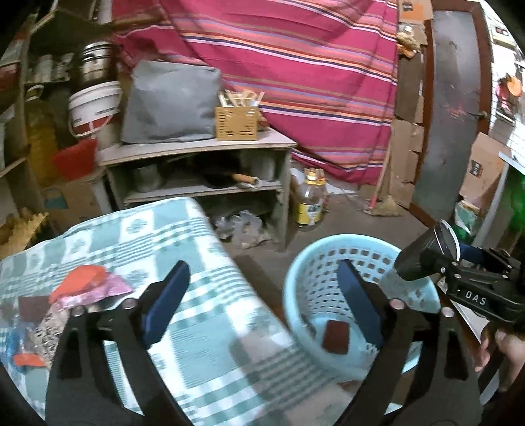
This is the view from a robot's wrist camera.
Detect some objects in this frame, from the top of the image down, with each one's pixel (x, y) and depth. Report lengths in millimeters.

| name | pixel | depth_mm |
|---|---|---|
| cardboard box | [418, 119] | 1083 |
| cardboard box | [405, 135] | 1226 |
| cardboard box | [402, 192] | 1369 |
| cooking oil bottle | [311, 195] | 1093 |
| broom | [388, 207] | 1316 |
| clear plastic bag | [224, 227] | 966 |
| clear plastic bag | [248, 232] | 1000 |
| light blue plastic basket | [312, 296] | 373 |
| brown sponge | [336, 336] | 373 |

